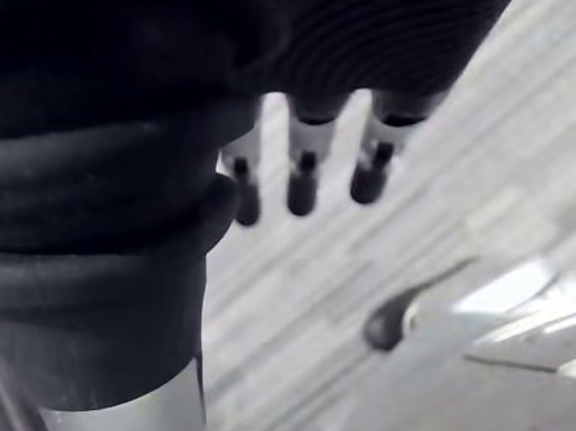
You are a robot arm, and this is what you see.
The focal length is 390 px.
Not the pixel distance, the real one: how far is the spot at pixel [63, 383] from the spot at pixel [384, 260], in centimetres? I'd say 54.8 centimetres.
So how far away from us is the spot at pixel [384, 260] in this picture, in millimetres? Around 584 millimetres.
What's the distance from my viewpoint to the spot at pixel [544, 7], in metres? Approximately 0.605 metres.
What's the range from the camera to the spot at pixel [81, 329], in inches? 2.5 inches from the camera.
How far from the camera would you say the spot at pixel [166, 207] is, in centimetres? Around 6.4 centimetres.
